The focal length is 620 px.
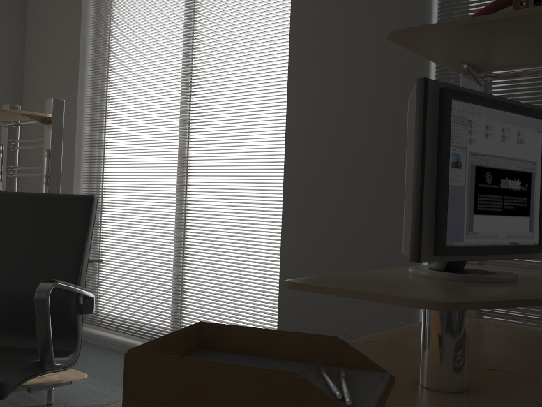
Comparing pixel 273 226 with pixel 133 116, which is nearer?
pixel 273 226

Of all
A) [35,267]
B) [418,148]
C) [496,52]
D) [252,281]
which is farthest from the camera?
[252,281]

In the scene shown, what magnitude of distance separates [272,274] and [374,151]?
95cm

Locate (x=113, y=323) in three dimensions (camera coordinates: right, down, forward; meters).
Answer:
(-1.12, 0.86, 4.40)

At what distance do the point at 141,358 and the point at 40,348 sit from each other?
4.03 feet

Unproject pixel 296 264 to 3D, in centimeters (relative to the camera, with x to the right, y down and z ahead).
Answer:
(13, 32, 332)

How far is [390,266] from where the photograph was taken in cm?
297

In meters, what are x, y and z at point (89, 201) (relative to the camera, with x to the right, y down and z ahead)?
(-0.66, -0.01, 2.25)

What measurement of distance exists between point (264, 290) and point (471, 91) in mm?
2503

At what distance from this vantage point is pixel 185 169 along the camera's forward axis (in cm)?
397

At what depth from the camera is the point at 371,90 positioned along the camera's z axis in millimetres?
3058

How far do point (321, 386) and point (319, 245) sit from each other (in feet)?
7.96

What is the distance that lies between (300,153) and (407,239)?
207cm

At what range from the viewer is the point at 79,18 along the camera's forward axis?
466 centimetres

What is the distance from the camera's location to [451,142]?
1295mm

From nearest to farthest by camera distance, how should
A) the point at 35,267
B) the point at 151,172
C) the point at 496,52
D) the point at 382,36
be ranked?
the point at 496,52 < the point at 35,267 < the point at 382,36 < the point at 151,172

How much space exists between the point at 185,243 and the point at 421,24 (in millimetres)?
2080

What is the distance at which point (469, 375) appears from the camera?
1175 mm

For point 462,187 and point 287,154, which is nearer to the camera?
point 462,187

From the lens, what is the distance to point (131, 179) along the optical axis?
4500mm

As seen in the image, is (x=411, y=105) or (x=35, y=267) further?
(x=35, y=267)

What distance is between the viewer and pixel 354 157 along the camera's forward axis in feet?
10.2

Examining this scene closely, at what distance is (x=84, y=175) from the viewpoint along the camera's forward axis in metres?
4.66
